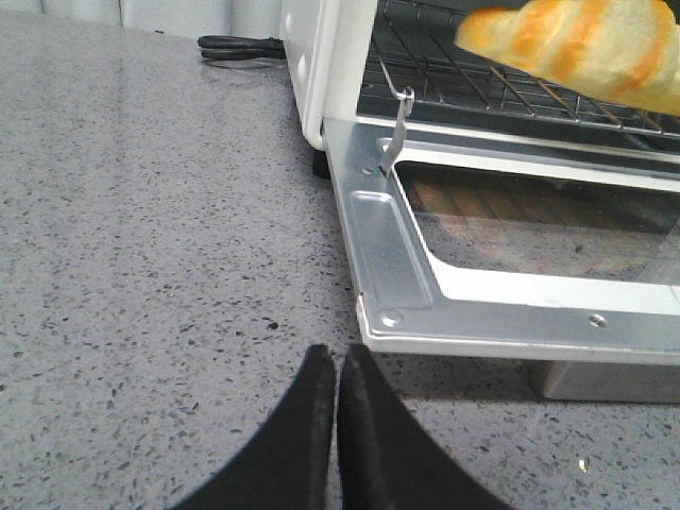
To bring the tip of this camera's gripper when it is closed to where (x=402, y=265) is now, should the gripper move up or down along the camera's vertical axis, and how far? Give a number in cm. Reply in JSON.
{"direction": "up", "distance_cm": 2.2}

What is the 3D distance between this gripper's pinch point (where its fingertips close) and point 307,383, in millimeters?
25

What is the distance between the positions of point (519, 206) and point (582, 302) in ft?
0.471

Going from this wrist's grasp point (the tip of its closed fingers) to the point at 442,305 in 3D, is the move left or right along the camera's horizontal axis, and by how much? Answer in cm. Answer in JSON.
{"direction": "right", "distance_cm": 3.5}

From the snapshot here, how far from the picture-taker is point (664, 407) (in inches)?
7.95

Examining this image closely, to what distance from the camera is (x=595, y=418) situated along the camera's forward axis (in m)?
0.192

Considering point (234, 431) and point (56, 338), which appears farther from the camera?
point (56, 338)

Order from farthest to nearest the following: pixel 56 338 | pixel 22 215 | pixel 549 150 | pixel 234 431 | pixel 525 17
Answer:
pixel 549 150, pixel 525 17, pixel 22 215, pixel 56 338, pixel 234 431

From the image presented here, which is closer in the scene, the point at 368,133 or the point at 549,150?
the point at 368,133

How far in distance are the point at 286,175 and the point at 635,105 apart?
0.633 feet

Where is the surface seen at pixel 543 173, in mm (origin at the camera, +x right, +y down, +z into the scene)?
(111, -33, 287)

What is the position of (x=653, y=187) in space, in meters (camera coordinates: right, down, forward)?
(0.178, -0.026, 0.300)

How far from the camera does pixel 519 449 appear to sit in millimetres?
175

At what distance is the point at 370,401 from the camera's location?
87 millimetres

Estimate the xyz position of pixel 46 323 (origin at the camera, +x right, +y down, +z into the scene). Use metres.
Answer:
(-0.105, 0.032, 0.189)

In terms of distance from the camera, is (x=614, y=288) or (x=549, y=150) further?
(x=549, y=150)

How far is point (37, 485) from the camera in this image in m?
0.141

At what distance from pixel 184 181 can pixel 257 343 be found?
0.425 ft

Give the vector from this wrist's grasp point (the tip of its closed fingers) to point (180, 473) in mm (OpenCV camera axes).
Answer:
(-45, 35, 34)

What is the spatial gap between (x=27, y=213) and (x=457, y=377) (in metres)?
0.203

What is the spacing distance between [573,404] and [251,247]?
14.9 centimetres

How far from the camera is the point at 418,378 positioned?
7.63 inches

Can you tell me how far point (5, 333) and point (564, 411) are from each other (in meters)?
0.199

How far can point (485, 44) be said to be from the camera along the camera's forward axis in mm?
292

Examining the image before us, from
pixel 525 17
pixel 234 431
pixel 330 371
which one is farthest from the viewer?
pixel 525 17

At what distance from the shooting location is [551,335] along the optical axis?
173 mm

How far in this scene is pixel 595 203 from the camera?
0.350 meters
